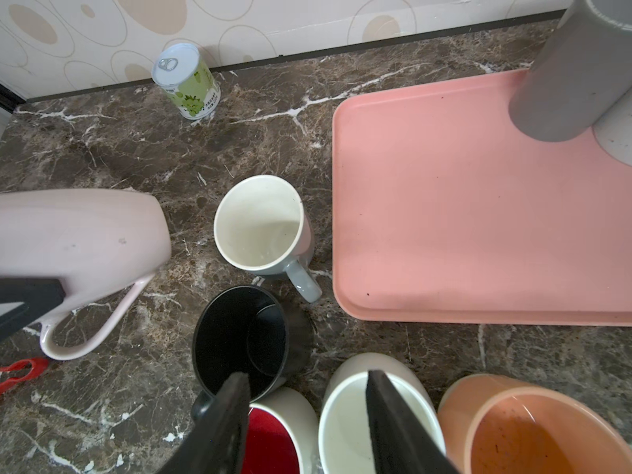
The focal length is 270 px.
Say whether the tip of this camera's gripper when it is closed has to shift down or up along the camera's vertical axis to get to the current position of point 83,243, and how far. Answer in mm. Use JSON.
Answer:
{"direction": "up", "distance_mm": 45}

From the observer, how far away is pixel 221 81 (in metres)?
0.43

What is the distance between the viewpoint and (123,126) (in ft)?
1.45

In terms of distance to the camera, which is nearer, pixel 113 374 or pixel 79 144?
pixel 113 374

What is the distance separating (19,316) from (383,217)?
0.979 feet

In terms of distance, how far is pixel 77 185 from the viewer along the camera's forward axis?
1.381 feet

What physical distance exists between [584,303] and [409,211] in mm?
170

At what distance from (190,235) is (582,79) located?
43.4cm

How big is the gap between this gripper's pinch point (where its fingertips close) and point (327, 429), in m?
0.12

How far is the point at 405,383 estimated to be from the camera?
180mm

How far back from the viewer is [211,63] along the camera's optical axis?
470 millimetres

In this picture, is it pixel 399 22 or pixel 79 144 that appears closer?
pixel 399 22

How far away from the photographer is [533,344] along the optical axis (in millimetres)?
248

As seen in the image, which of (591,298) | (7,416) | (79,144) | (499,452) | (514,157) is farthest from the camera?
(79,144)

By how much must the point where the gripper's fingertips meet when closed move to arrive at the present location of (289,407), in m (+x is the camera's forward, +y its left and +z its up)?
(0.122, 0.018, -0.081)

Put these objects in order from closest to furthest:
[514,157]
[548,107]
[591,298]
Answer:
[591,298] → [548,107] → [514,157]

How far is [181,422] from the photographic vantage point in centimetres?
28.3

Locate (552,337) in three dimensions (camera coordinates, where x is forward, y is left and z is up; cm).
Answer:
(24.7, -21.4, -8.5)

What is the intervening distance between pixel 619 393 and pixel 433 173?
0.777ft

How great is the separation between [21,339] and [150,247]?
0.35 meters

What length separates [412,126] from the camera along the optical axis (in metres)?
0.33

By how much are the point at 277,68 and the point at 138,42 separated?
25.4cm

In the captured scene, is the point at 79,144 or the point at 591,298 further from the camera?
the point at 79,144

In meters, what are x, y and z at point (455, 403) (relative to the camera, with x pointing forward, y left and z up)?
(0.201, -0.103, -0.115)

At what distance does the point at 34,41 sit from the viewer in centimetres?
44.3

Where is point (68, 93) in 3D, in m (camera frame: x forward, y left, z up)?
(0.507, 0.492, 0.267)

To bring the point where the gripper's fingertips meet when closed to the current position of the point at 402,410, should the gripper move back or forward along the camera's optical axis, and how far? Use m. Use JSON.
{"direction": "back", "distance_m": 0.021}
